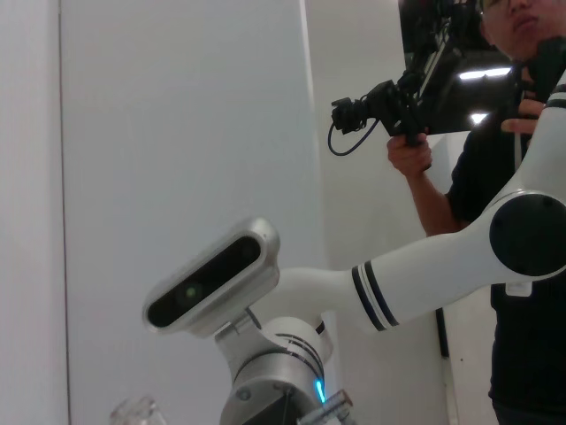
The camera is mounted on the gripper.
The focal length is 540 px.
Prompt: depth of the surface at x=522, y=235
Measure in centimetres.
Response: 45.9 centimetres

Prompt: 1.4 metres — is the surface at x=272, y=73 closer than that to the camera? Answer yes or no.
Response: yes

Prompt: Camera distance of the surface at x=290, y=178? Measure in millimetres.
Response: 806 millimetres

